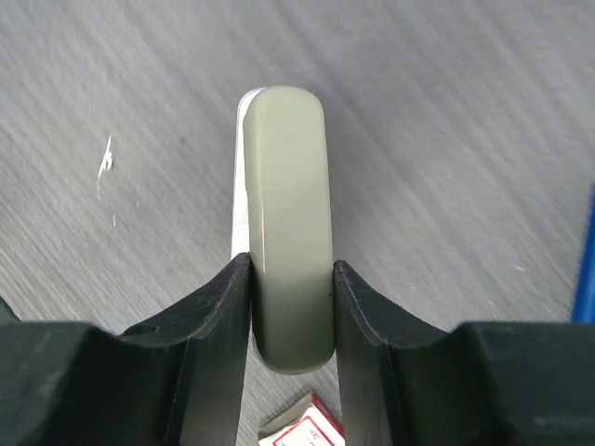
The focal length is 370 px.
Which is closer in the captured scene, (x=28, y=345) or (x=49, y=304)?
(x=28, y=345)

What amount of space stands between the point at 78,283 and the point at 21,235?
0.043 meters

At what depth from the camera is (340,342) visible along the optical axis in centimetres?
11.5

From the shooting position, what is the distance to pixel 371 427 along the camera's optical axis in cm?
7.5

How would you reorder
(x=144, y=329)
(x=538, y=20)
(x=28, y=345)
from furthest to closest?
(x=538, y=20) → (x=144, y=329) → (x=28, y=345)

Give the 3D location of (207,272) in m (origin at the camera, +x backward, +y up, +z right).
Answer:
(-0.207, -0.028, -0.052)

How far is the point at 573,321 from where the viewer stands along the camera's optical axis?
20.6cm

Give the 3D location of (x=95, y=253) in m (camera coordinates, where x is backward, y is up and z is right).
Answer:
(-0.207, -0.018, -0.117)

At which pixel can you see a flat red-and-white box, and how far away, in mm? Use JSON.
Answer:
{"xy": [311, 423], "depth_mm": 200}

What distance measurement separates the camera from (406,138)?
199 millimetres

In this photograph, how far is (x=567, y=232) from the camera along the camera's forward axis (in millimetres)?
202

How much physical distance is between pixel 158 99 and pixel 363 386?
18.5 cm

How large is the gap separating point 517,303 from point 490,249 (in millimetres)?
35

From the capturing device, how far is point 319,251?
0.126m

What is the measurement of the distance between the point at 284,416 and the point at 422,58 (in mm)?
215

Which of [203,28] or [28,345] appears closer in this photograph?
[28,345]

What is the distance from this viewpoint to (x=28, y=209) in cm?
20.6

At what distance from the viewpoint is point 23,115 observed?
202 millimetres
